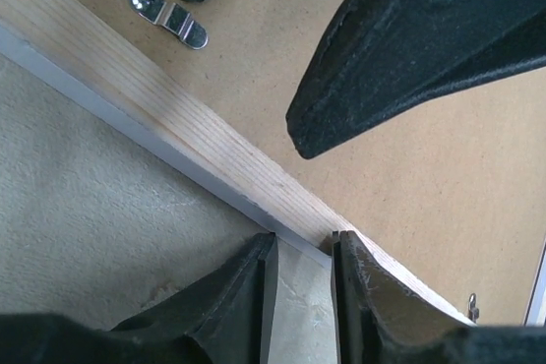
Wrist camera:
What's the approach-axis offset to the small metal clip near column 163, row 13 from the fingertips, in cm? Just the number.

2.5

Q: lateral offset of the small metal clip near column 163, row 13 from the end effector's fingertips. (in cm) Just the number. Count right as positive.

-3.6

